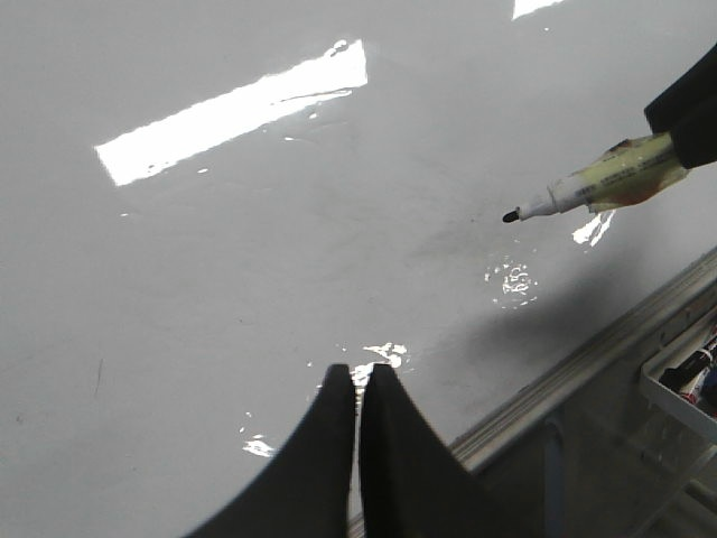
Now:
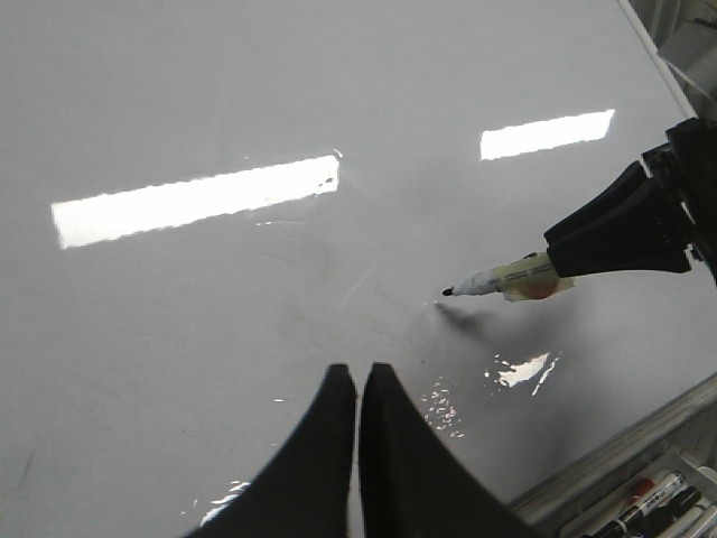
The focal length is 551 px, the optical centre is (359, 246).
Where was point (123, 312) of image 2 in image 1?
[156, 216]
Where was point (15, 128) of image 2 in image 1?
[2, 46]
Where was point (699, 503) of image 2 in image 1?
out of view
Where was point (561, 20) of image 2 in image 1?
out of view
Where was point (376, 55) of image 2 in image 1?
out of view
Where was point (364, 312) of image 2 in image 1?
[403, 179]
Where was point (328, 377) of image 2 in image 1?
on the gripper
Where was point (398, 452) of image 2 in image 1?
on the gripper
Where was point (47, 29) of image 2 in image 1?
out of view
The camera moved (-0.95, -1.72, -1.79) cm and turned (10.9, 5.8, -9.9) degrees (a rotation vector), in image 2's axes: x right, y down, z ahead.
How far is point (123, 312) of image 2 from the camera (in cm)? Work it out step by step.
Same point in image 1: (156, 216)
Lens distortion: small
Corrected for the turn = (156, 216) rotated by (-10.9, -5.8, 9.9) degrees = (89, 281)
Parallax in x = 89 - 123 = -34 px
Pixels from centre = 89 - 359 = -270 px
Depth = (focal length × move right - pixels from centre × move ahead) / parallax = (551 × (-0.95) - (-270) × (-1.79)) / (-34) = (-523.45 - 483.3) / (-34) = -1006.75 / (-34) = 29.6 cm
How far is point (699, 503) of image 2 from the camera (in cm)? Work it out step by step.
Same point in image 1: out of view, so can't triangulate
Estimated depth ≈ 55.9 cm
